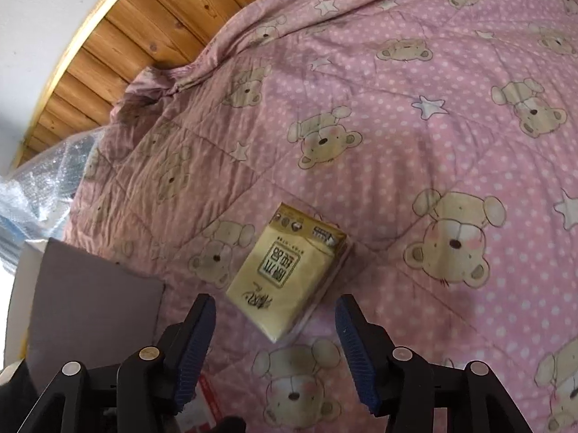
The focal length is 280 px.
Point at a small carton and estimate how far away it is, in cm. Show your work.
Position in the image: (297, 249)
Edges: (254, 322), (318, 220)
Size in pixels = √((318 − 254)² + (322 − 220)²) = 120 px
Physical size ≈ 7.1 cm
Distance = focal length × physical size / size in pixels = 280 × 7.1 / 120 = 16.6 cm
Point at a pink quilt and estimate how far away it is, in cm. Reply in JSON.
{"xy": [449, 114], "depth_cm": 15.8}
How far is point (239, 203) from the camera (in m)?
0.23
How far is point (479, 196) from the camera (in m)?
0.13
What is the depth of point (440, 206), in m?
0.14
